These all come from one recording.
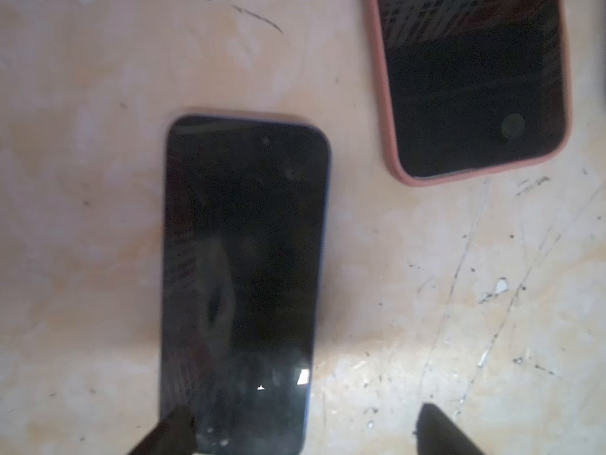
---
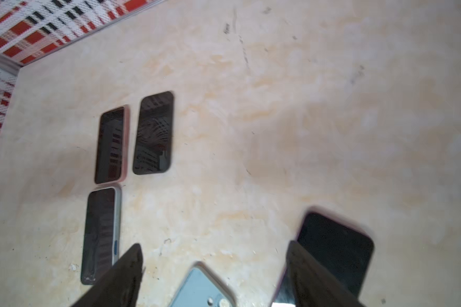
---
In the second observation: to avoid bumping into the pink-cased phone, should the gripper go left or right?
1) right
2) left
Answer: 1
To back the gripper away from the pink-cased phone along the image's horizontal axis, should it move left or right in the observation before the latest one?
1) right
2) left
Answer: 2
